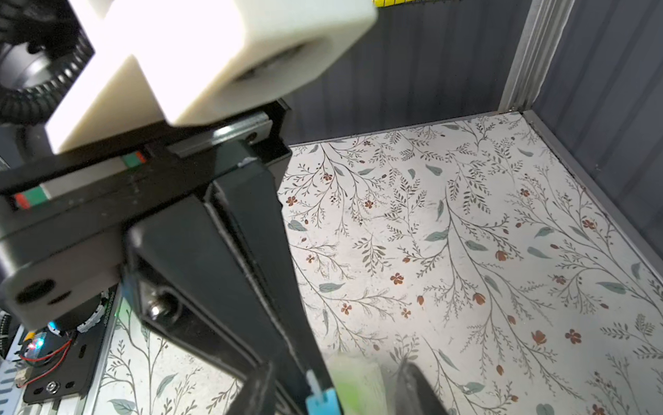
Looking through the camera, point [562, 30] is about 0.594 metres away.
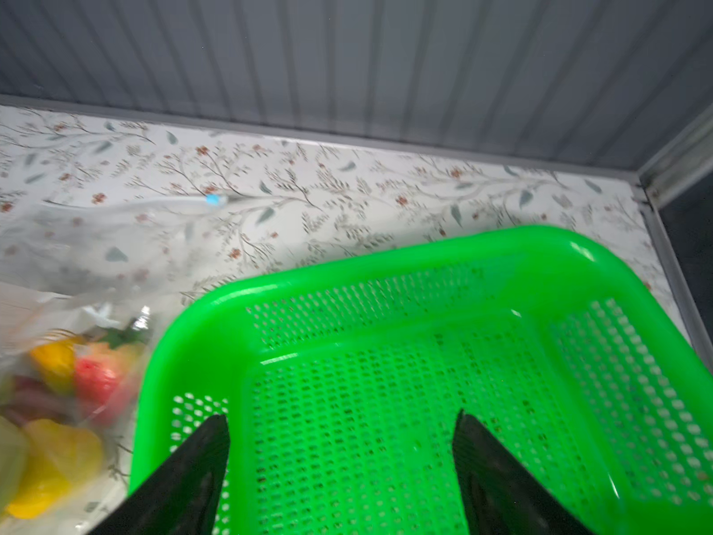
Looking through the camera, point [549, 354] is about 0.307 metres away.
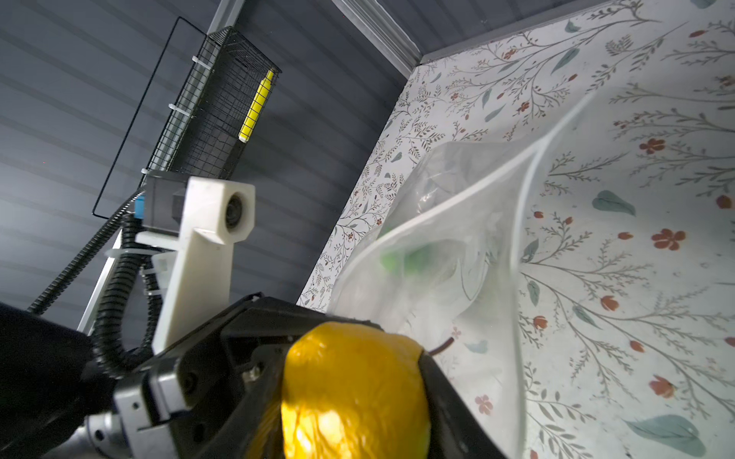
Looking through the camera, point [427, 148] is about 0.465 metres away.
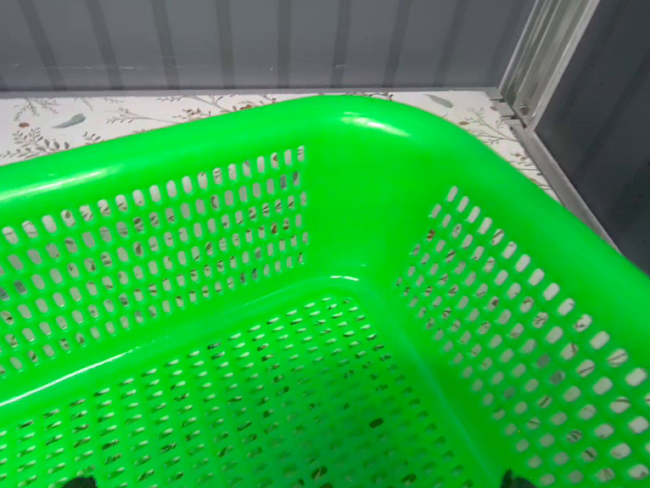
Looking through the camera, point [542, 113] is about 0.455 metres away.
